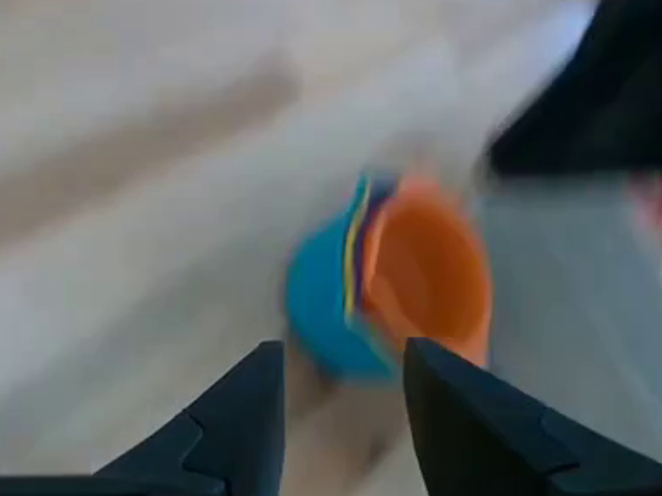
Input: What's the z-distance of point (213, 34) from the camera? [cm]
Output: It's 29.8 centimetres away.
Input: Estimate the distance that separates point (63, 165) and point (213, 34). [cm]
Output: Roughly 11.5 centimetres in a straight line.
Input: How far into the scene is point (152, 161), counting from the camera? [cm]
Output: Looks like 25.5 centimetres.
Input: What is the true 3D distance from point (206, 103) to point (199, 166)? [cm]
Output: Roughly 3.6 centimetres.
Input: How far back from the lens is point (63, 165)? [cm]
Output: I'd estimate 23.0 centimetres.
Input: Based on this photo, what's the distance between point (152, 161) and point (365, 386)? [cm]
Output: It's about 15.4 centimetres.
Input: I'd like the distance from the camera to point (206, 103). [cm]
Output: 28.3 centimetres from the camera.
